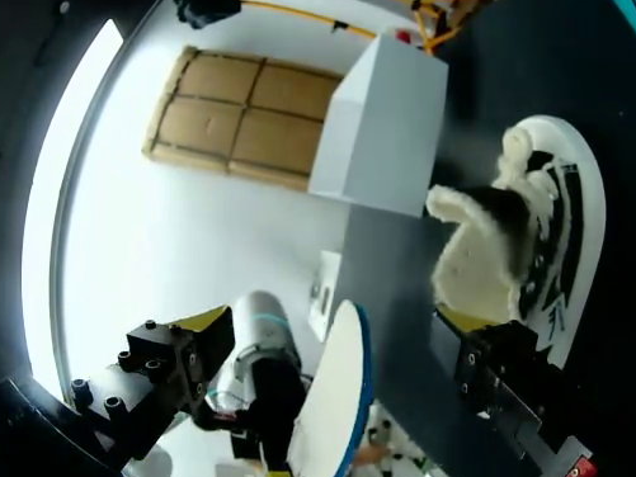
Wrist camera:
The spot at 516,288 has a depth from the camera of 11.6 cm.
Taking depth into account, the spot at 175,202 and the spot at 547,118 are 171.0 cm apart.
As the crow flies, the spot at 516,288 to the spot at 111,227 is 195.0 cm.
